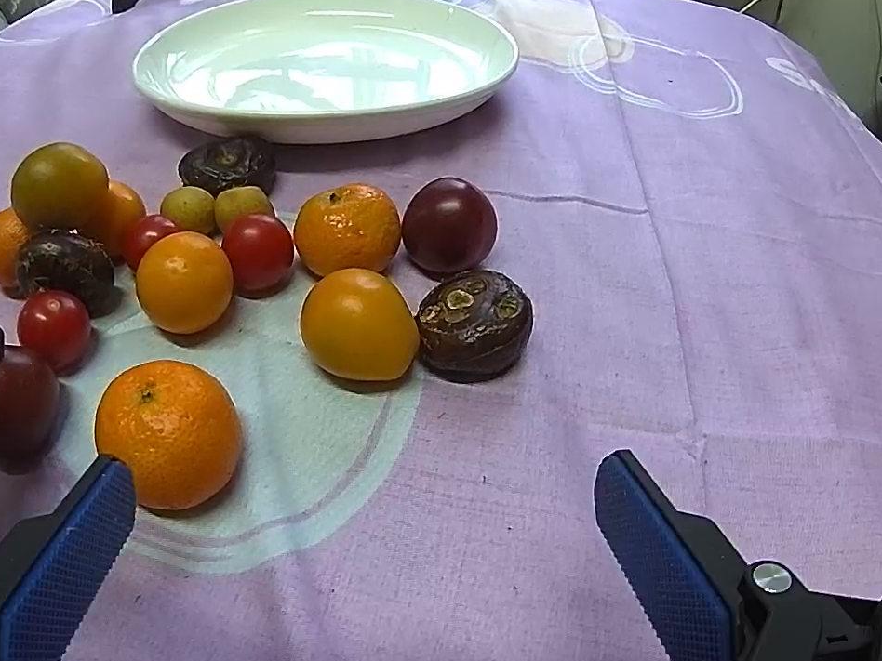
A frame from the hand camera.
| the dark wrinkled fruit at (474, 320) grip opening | 3.9 cm |
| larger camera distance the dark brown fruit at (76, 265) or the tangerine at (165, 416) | The dark brown fruit |
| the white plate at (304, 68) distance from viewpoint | 37.7 cm |
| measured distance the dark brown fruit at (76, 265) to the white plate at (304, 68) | 24.1 cm |
